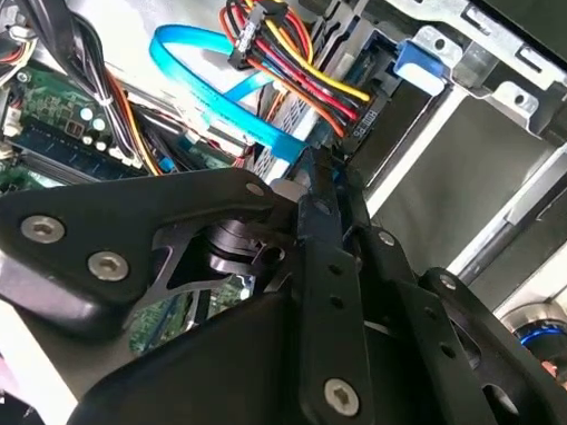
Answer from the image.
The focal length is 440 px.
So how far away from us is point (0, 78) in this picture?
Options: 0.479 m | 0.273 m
0.273 m
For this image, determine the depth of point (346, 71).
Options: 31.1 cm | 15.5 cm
15.5 cm
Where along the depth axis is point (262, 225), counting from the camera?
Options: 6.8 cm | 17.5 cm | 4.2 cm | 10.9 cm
10.9 cm
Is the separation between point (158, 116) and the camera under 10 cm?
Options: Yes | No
No
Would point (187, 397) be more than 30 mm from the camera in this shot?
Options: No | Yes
Yes
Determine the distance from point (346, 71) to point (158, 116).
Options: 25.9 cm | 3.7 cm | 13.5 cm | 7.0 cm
13.5 cm
